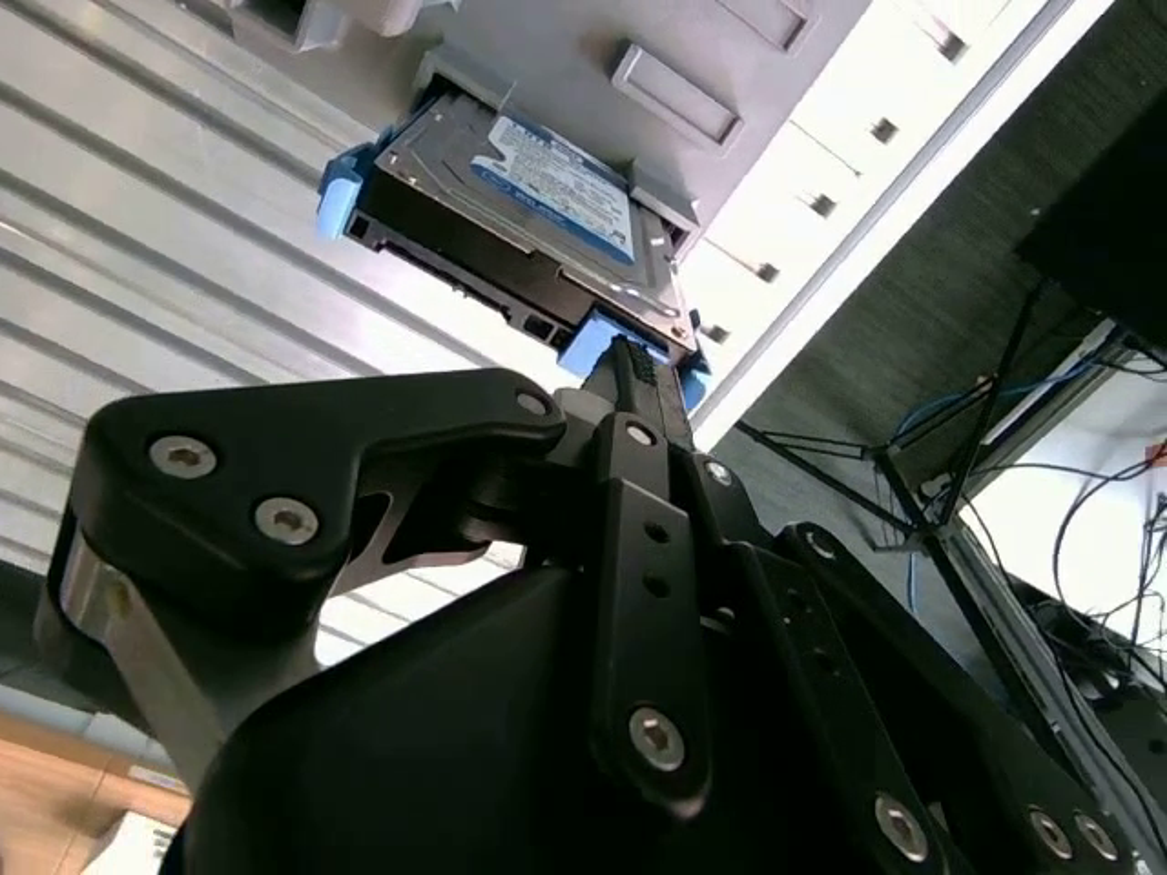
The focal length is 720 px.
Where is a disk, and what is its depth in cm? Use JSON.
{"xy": [529, 192], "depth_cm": 22.6}
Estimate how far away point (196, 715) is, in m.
0.066
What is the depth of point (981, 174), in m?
1.121
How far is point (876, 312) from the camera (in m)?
1.251
